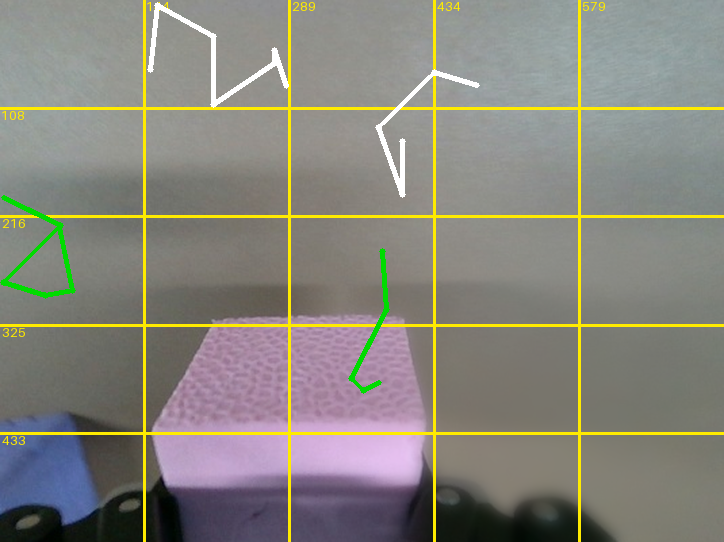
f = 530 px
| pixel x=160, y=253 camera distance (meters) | 0.240 |
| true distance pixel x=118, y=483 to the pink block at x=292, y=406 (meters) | 0.208 |
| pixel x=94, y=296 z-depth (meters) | 0.244 |
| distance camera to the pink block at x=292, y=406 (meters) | 0.116 |
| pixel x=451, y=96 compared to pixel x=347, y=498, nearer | pixel x=347, y=498 |
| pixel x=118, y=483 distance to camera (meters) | 0.270 |
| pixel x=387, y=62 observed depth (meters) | 0.220 |
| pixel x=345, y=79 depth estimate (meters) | 0.222 |
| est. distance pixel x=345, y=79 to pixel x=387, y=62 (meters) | 0.019 |
